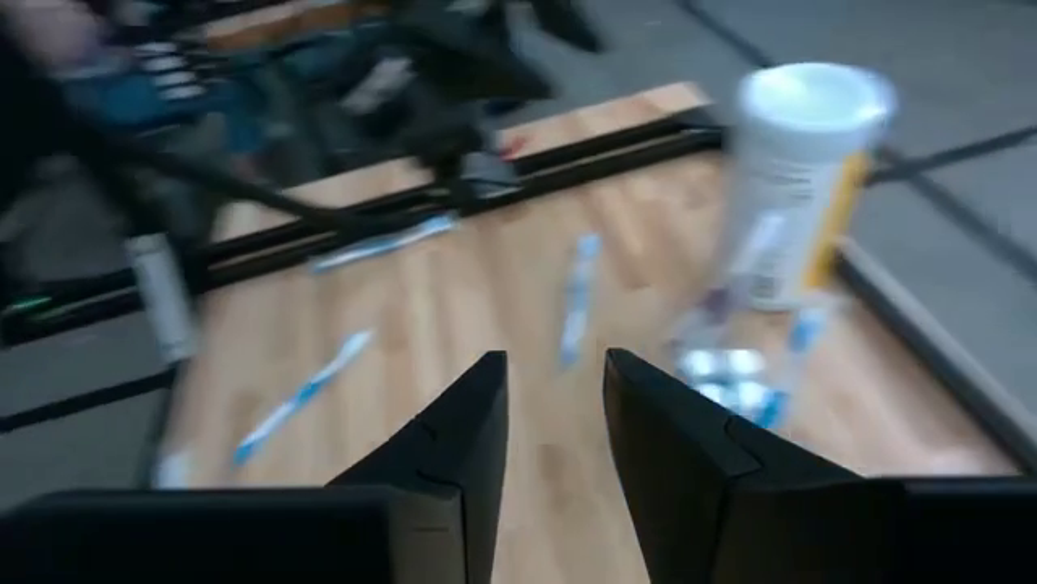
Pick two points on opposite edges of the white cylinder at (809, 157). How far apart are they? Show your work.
Actual size ~ 22.0 cm
Edges: (792, 308), (820, 64)
Size in pixels = sqrt((820 - 792)**2 + (308 - 64)**2) = 246 px
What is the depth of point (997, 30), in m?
2.290
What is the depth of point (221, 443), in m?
0.536
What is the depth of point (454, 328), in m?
0.589
